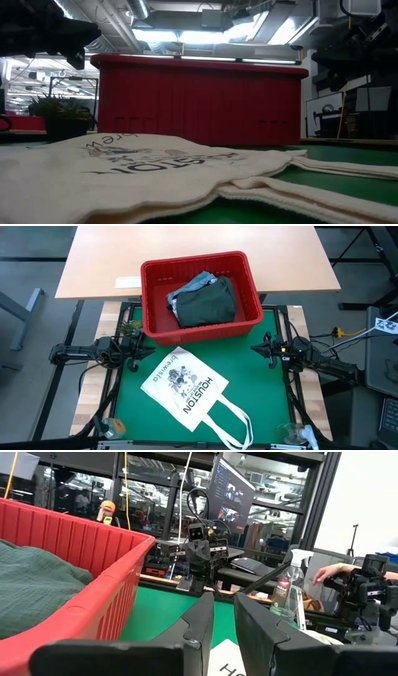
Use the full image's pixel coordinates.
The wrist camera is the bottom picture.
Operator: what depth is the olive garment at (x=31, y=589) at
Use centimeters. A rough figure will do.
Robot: 30 centimetres
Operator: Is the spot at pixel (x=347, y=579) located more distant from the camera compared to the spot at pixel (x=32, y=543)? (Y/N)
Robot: Y
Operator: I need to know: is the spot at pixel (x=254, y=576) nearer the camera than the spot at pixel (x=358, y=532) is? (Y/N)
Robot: Y
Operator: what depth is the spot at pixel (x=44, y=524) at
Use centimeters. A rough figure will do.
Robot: 52 centimetres
